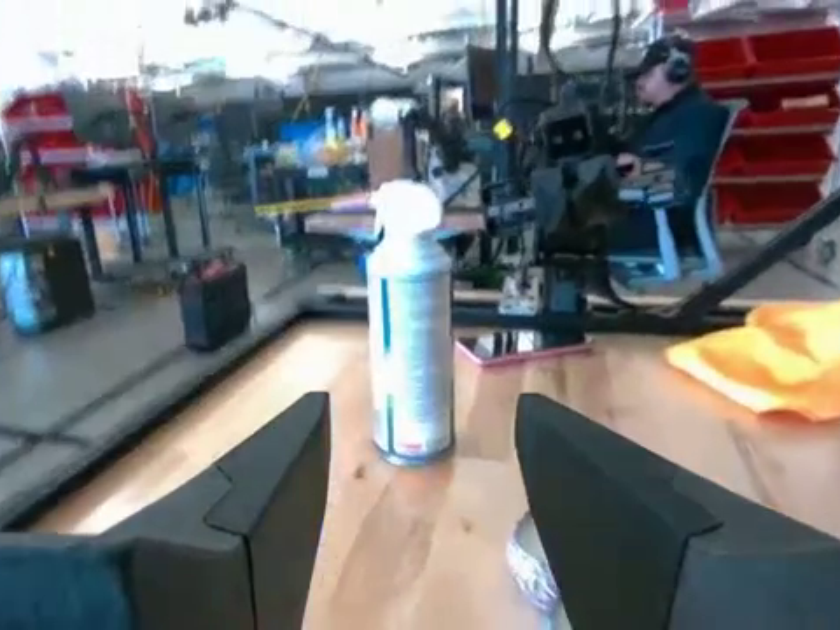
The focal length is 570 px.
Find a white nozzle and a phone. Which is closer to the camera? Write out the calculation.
White nozzle: at (406, 203), depth ≈ 41.6 cm
Phone: at (508, 347), depth ≈ 69.0 cm
Compare the depths: 41.6 < 69.0
Closer: white nozzle
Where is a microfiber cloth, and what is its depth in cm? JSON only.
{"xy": [823, 361], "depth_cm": 52.2}
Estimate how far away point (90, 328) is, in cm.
356.5
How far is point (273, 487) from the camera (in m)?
0.07
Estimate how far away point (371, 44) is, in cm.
473.5
